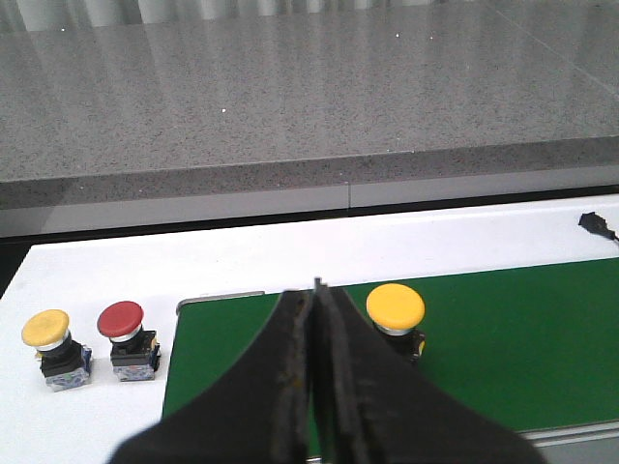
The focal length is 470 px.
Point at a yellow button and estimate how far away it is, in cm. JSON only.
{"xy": [397, 308], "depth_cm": 34.0}
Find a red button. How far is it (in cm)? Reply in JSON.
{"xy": [121, 318], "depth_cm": 41.7}
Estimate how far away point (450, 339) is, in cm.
38.4
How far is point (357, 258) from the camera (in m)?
0.567
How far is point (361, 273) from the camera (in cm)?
54.6
